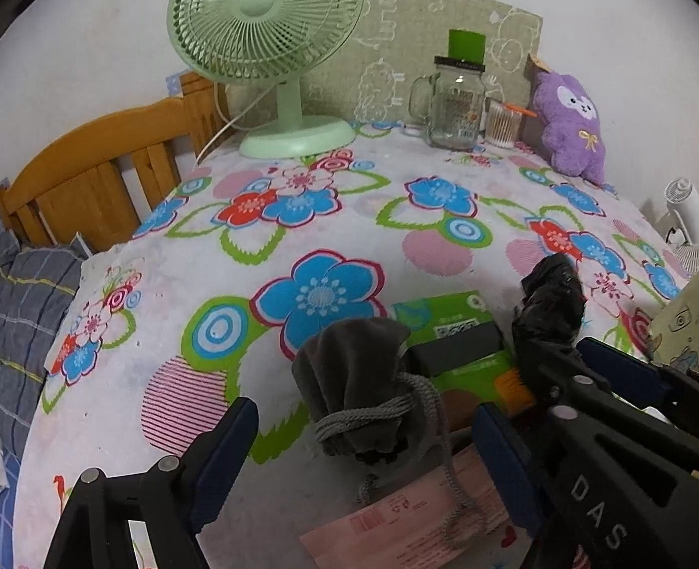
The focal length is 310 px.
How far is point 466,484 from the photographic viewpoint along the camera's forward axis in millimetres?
100

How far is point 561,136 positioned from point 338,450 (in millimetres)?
529

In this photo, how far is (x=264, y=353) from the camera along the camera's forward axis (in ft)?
0.531

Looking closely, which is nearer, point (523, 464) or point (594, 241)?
point (523, 464)

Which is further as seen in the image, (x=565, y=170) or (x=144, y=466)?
(x=565, y=170)

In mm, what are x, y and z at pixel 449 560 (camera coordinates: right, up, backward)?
(38, -104, -77)

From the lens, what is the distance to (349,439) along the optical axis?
0.325ft

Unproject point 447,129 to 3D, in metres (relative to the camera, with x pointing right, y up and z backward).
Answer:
(0.132, 0.219, -0.374)

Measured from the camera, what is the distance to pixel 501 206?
27.9cm

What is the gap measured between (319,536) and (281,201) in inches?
10.57

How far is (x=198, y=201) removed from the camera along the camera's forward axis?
0.300m

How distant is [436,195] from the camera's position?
0.290 metres

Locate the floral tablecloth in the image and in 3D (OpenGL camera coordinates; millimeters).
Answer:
(310, 219), at (-33, 55, -257)

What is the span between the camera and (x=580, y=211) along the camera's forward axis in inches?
11.54

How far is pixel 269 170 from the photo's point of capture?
342 millimetres

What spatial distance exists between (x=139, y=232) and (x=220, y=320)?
0.185 meters

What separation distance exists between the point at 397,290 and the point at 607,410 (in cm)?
14.8

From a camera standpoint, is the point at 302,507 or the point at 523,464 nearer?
the point at 523,464
